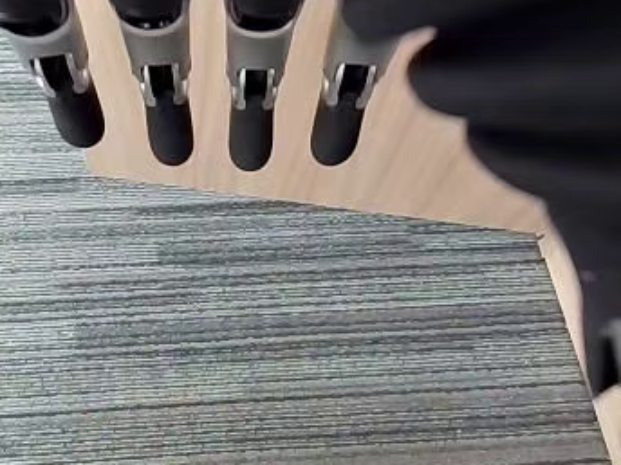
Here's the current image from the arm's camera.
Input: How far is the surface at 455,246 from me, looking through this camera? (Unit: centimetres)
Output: 55.3 cm
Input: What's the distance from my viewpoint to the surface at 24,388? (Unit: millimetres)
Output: 433 mm
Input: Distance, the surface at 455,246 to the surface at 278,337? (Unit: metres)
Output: 0.197 m
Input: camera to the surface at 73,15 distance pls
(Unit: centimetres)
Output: 10.3 cm
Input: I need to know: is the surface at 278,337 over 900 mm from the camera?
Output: no
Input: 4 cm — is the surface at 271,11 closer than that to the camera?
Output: no
